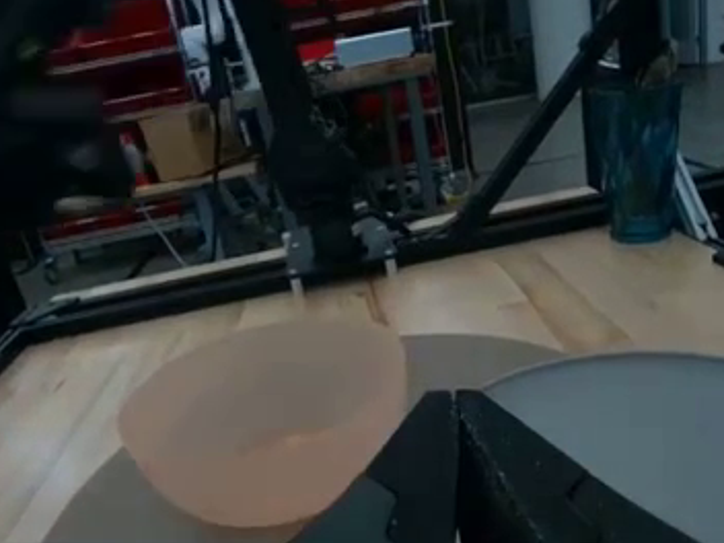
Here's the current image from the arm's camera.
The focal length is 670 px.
(1) Estimate the distance between the camera and the point at <363, 330>. (Unit: millimetres)
Solution: 482
(2) Estimate the distance between the camera and the point at <385, 371>. (Unit: millimetres)
Solution: 449
(3) Estimate the distance between the camera and the point at <385, 303>. (Unit: millimetres)
Solution: 673
